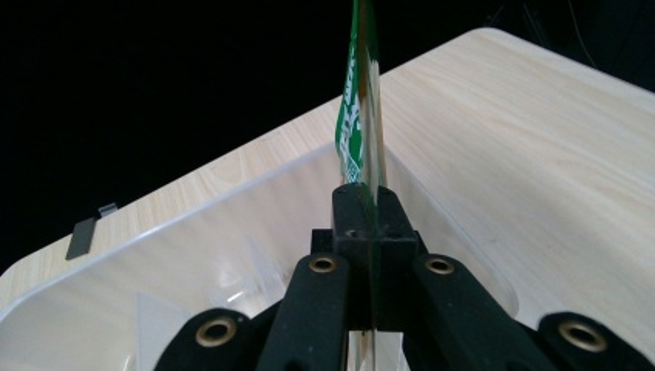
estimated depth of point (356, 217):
8.8 centimeters.
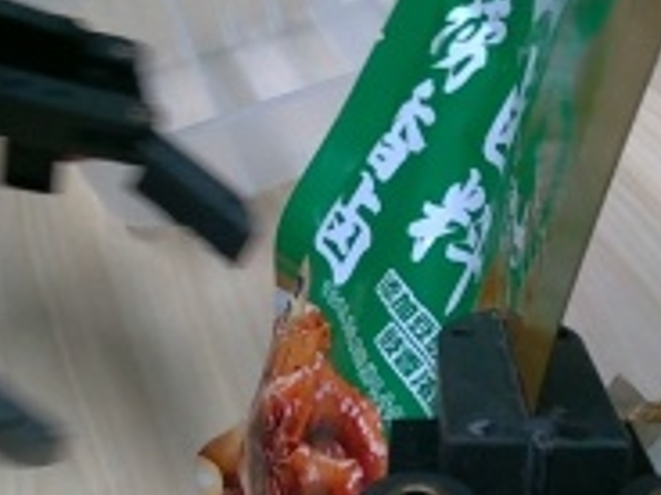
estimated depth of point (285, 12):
43.8 centimeters.
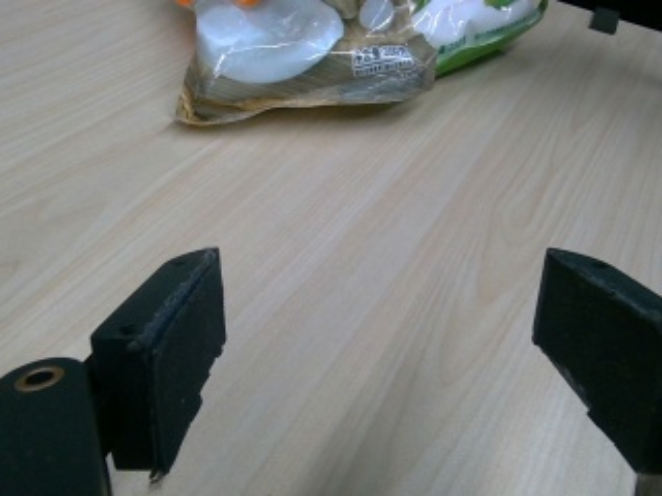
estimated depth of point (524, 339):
17.8 centimeters.
